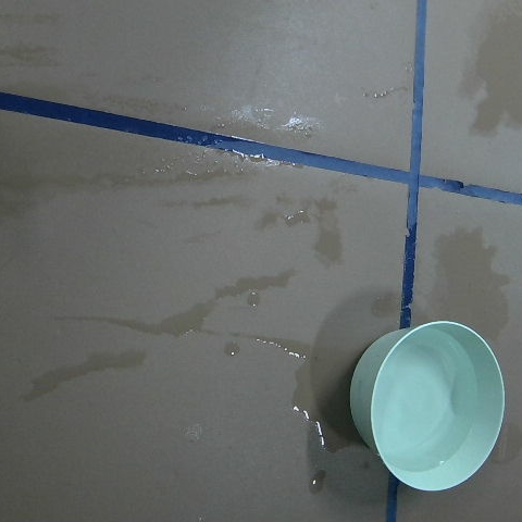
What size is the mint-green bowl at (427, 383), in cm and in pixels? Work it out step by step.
Real span ≈ 11.5 cm
Edges: (410, 328), (448, 486)
Span in the image = √((448 − 410)² + (486 − 328)²) = 163 px
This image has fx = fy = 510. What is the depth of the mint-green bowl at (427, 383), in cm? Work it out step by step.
Depth = focal length × real span / span in the image = 510 × 11.5 / 163 = 36.0 cm
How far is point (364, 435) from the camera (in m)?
0.361
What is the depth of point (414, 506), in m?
0.403
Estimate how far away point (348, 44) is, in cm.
39.0
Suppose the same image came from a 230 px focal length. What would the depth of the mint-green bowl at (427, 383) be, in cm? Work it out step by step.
Depth = focal length × real span / span in the image = 230 × 11.5 / 163 = 16.2 cm
